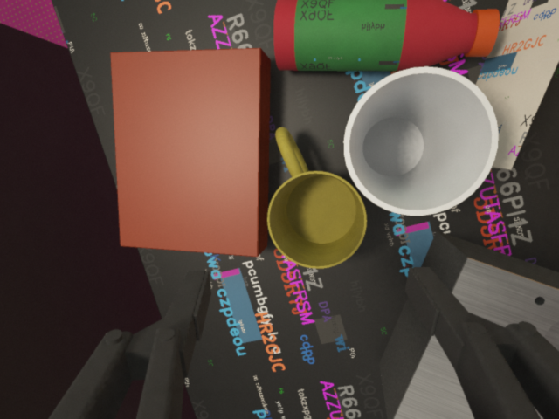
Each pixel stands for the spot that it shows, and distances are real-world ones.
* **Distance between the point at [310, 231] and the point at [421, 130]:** 124 millimeters
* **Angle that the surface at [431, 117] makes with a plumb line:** 6°
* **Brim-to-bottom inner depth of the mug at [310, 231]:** 51 millimeters
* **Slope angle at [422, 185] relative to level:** 84°
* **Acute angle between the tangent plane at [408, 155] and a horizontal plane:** 0°
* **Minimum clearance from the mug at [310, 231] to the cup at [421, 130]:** 10 millimeters
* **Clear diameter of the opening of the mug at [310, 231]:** 70 millimeters
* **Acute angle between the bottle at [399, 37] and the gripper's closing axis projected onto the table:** 3°
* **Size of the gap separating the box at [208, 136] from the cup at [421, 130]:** 74 millimeters
